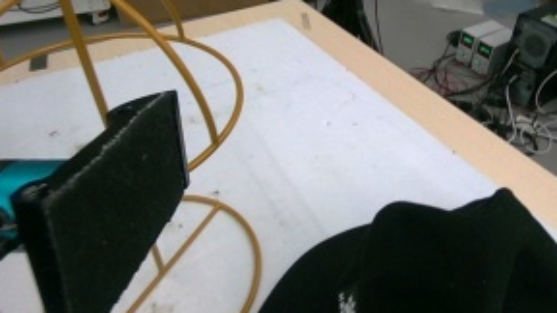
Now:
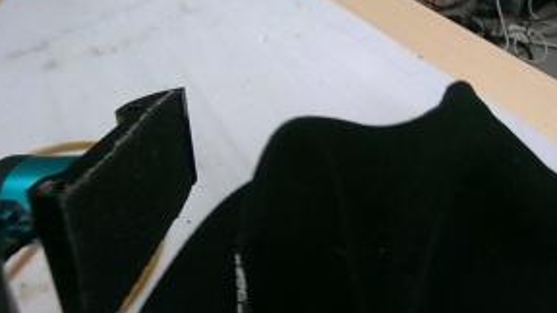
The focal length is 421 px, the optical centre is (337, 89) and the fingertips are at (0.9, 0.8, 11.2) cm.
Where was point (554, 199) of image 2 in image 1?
out of view
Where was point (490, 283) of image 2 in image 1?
out of view
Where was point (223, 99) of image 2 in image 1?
[297, 171]
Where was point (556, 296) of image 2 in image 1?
out of view
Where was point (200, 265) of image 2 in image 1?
[292, 302]
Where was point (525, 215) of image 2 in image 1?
[546, 281]
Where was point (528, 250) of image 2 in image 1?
[547, 307]
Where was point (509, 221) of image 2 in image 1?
[536, 284]
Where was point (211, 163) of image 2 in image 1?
[291, 223]
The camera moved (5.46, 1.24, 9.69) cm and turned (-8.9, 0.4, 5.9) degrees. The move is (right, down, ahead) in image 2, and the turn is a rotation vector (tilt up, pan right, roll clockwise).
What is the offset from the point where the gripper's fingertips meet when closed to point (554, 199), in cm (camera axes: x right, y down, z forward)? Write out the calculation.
In image 1: out of view, so can't triangulate
Depth ≈ 13.1 cm
Right of the camera = (x - centre x) × depth / focal length = (554 - 337) × 13.1 / 421 = 6.8 cm
Down from the camera = (y - centre y) × depth / focal length = (199 - 89) × 13.1 / 421 = 3.4 cm
From the fingertips = (right, down, depth) - fingertips = (6.8, 3.4, 13.1) - (0.9, 0.8, 11.2) = (5.9, 2.6, 1.9) cm
Is that point where the fingertips would close? no
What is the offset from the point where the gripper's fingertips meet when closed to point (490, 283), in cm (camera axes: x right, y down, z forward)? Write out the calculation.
In image 1: out of view, so can't triangulate
Depth ≈ 14.6 cm
Right of the camera = (x - centre x) × depth / focal length = (490 - 337) × 14.6 / 421 = 5.3 cm
Down from the camera = (y - centre y) × depth / focal length = (283 - 89) × 14.6 / 421 = 6.7 cm
From the fingertips = (right, down, depth) - fingertips = (5.3, 6.7, 14.6) - (0.9, 0.8, 11.2) = (4.4, 5.9, 3.4) cm
Is that point where the fingertips would close? no
